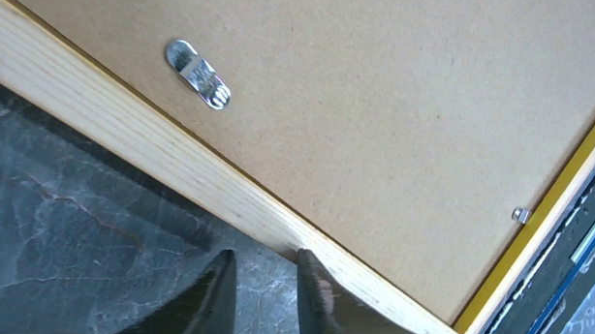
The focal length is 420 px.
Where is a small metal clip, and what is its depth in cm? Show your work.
Position in the image: (190, 65)
Endpoints: (170, 42), (226, 104)
Apparent size = sqrt((226 - 170)^2 + (104 - 42)^2) = 84 px
True size ≈ 2.3 cm
Depth = focal length * true size / apparent size = 420 * 2.3 / 84 = 11.5 cm
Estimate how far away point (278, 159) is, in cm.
14.2
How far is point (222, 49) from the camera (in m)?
0.12
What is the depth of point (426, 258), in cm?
21.0
